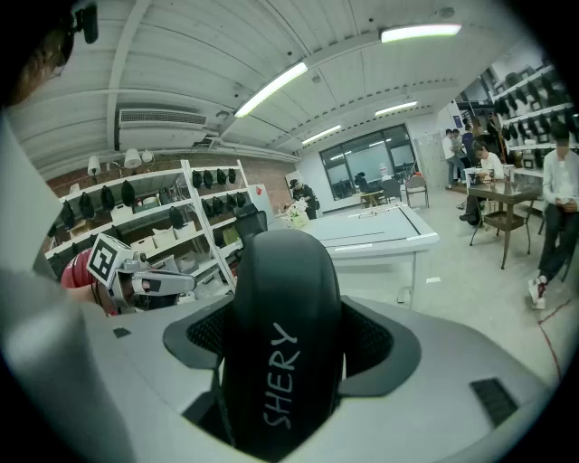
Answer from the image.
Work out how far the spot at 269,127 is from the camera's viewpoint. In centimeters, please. The spot at 269,127 has a depth from the camera of 294 cm.
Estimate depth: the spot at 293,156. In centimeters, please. The spot at 293,156 has a depth from the camera of 469 cm.
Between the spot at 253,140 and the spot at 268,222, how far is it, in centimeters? The direct distance between the spot at 268,222 and the spot at 253,140 works out to 244 cm.
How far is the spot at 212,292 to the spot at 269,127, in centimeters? Between the spot at 212,292 and the spot at 269,127, the distance is 367 cm.
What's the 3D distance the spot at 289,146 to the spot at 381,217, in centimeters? Taking depth into account, the spot at 289,146 and the spot at 381,217 are 491 cm apart.
